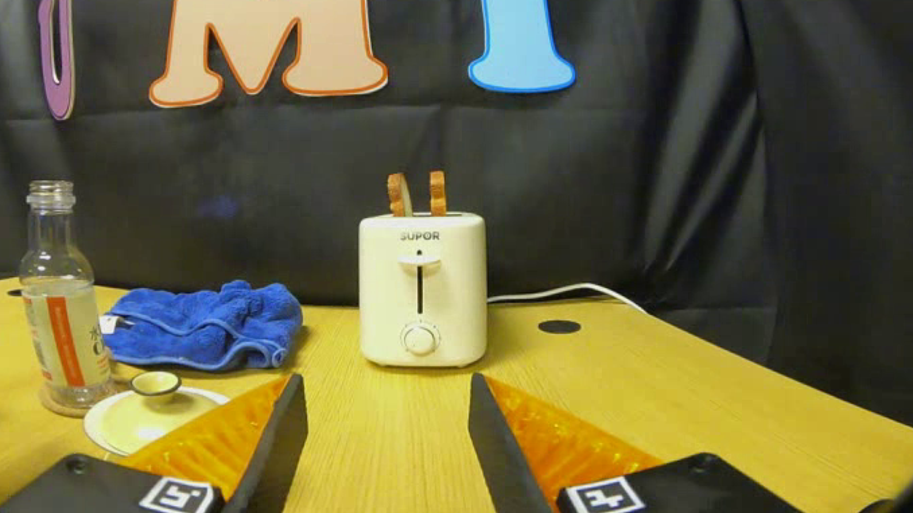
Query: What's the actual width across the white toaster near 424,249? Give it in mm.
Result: About 128 millimetres.
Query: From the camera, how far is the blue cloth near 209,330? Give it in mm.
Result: About 402 millimetres.
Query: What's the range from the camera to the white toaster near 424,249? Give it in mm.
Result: About 413 millimetres.
